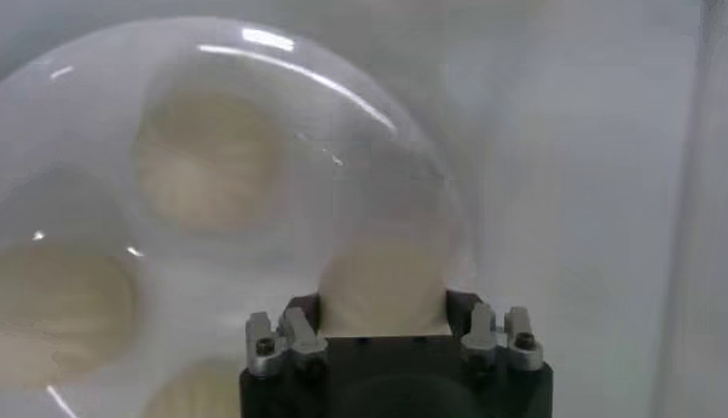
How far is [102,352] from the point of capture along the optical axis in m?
0.237

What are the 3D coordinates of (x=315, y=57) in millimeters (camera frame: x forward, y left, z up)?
(238, 29, 90)

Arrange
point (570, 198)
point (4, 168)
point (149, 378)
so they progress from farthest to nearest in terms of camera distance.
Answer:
point (570, 198) > point (149, 378) > point (4, 168)

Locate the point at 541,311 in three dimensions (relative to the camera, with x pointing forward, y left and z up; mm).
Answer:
(292, -133, -76)

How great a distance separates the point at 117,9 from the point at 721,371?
0.519 m

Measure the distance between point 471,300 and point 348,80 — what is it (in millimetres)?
148

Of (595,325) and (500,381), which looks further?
(595,325)

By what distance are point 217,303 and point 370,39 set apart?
20.2 cm

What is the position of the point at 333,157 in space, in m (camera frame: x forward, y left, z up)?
(0.256, 0.020, 0.033)

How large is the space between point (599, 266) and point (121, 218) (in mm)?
335

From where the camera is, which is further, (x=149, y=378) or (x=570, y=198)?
(x=570, y=198)

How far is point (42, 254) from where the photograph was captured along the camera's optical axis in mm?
233

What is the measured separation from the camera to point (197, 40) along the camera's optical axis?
23.0cm

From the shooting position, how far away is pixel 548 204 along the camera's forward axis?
29.1cm

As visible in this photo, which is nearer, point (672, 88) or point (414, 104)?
point (414, 104)

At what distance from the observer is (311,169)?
257 mm

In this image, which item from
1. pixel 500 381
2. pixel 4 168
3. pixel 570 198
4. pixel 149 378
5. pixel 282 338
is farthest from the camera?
pixel 570 198

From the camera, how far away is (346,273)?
0.775ft

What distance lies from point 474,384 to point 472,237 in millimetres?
158

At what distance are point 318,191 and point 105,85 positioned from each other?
0.134 metres

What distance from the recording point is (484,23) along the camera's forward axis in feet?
0.925

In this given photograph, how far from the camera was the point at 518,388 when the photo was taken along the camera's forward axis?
5.33 inches

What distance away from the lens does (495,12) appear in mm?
283
